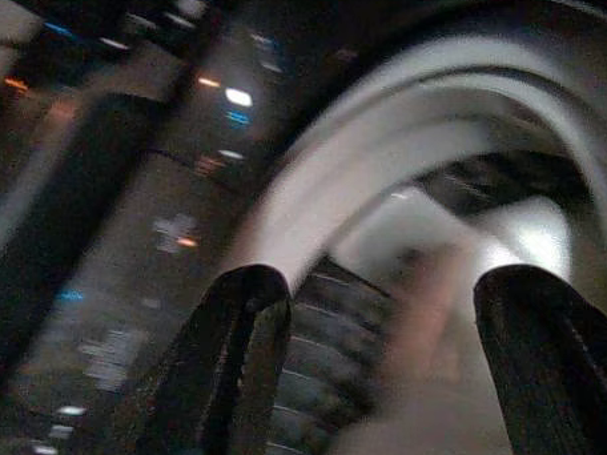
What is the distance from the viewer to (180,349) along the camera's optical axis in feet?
0.24

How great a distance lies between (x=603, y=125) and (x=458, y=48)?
0.367 feet

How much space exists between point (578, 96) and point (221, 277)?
25.9 centimetres

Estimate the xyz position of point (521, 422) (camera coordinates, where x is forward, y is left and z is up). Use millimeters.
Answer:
(82, -34, -30)

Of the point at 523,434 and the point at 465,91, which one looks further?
the point at 465,91

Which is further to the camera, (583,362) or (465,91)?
(465,91)

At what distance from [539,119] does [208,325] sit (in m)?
0.32

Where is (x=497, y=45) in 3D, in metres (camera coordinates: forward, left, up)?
(0.321, -0.117, 0.110)

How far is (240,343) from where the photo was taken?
2.88 inches

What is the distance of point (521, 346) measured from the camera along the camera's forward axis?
81mm

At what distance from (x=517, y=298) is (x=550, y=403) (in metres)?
0.02

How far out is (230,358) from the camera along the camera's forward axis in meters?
0.07

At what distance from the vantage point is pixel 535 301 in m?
0.08

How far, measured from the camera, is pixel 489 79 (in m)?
0.35

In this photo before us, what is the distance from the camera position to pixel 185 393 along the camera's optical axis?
66mm

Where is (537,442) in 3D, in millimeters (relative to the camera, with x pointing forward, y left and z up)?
(76, -34, -31)

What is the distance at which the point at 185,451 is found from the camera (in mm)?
59

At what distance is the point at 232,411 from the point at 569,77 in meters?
0.29

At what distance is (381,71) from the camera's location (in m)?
0.40
